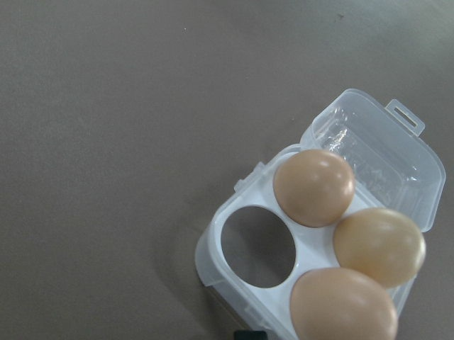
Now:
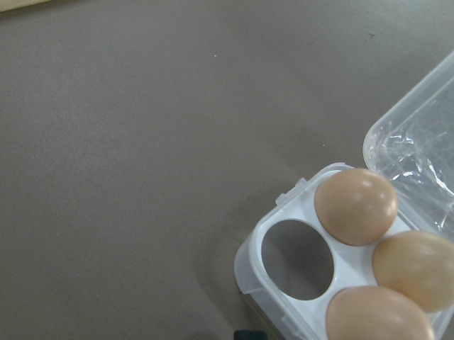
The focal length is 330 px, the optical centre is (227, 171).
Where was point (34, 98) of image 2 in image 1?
out of view
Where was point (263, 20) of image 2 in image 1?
out of view
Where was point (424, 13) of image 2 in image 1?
out of view
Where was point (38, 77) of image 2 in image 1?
out of view
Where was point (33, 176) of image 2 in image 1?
out of view
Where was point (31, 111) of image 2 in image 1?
out of view
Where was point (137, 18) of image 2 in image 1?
out of view
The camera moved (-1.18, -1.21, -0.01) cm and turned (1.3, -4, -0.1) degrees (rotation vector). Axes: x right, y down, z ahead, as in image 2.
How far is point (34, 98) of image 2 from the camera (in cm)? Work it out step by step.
Same point in image 1: out of view, so can't triangulate
Depth ≈ 20.7 cm
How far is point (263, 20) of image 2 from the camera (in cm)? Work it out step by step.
Same point in image 1: out of view, so can't triangulate
Depth ≈ 32.4 cm
